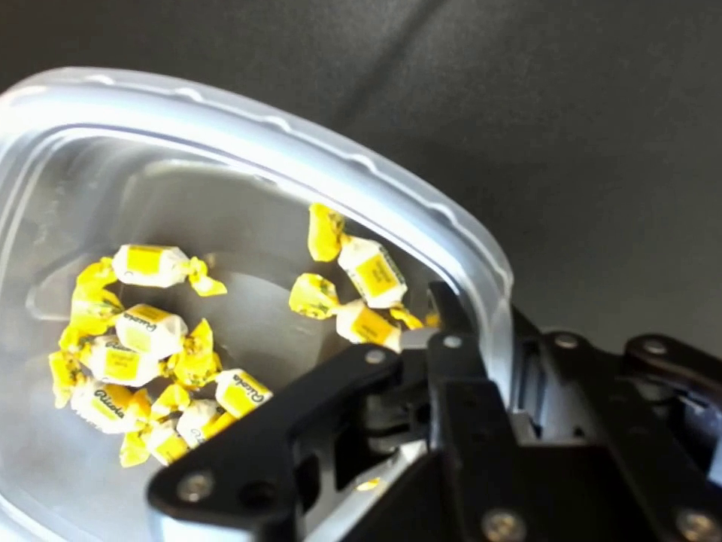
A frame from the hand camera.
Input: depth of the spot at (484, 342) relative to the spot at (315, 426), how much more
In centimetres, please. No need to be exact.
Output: 4
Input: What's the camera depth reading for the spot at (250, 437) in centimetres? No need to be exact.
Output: 10
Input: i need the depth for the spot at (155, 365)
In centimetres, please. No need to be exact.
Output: 20
